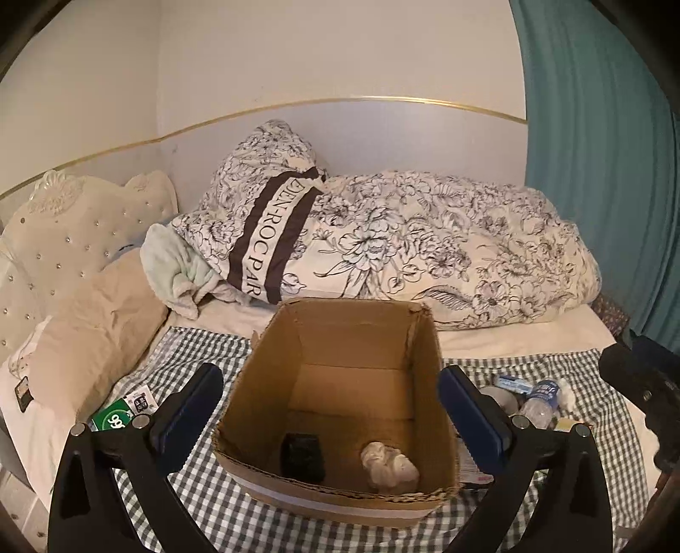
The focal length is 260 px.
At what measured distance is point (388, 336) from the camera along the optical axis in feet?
1.33

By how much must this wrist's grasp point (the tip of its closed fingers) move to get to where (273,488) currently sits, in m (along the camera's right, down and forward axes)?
(-0.050, 0.142, 0.052)

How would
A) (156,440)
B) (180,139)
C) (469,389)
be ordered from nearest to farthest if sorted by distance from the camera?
(156,440) < (469,389) < (180,139)

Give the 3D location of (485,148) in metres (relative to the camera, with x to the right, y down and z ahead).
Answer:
(0.703, -0.645, 0.894)

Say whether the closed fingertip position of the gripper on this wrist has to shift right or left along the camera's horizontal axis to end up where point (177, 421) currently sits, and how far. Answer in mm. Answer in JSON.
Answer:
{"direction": "left", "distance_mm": 49}

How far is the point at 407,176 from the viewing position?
69.9 cm

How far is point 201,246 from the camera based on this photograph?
0.56m

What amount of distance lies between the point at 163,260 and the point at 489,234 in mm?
876

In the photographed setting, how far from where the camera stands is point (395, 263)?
511mm

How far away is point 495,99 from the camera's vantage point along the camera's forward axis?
74.8 centimetres

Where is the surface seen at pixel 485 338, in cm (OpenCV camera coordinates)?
(34.1, 10.2, 49.6)

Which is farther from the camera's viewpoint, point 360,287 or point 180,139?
point 180,139

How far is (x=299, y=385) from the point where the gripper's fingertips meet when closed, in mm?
333

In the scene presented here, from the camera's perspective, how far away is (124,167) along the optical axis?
102.4 centimetres

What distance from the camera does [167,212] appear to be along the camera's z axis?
1333 mm

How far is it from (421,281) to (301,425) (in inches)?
13.54

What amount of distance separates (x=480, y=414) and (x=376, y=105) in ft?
4.01

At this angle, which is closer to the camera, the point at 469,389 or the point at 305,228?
the point at 469,389

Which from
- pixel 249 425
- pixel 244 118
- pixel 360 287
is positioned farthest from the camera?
pixel 244 118

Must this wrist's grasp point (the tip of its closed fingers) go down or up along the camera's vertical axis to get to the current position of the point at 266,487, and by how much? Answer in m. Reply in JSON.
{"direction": "down", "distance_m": 0.145}

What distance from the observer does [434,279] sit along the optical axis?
493 millimetres

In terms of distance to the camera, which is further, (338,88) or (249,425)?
(338,88)

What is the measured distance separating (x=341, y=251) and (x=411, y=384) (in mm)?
282

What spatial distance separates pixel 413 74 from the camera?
803 mm

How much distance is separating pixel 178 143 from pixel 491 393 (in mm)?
1814

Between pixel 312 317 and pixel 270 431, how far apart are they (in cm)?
18.8

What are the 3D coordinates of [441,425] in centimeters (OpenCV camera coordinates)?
(11.6, 13.8, 22.9)
